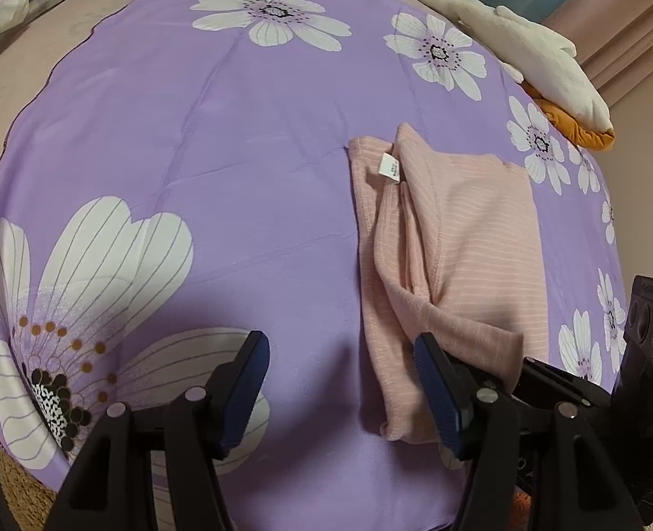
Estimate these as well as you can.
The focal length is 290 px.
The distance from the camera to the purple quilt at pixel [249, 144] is 19.6 centimeters.
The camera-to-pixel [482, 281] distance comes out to 17.5 centimeters.
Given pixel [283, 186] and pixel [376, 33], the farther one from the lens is pixel [376, 33].
